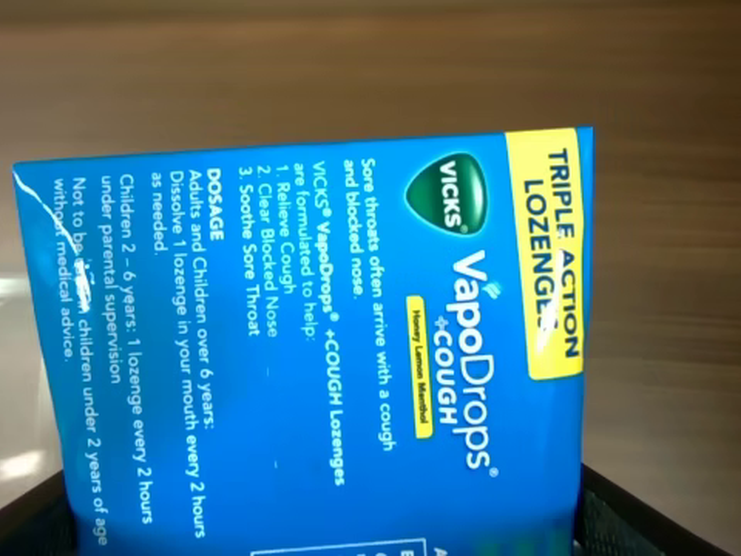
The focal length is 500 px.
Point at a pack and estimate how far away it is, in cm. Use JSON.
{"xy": [312, 300], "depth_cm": 7.1}
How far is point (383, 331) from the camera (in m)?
0.071
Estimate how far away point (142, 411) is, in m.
0.071
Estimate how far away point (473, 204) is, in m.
0.072
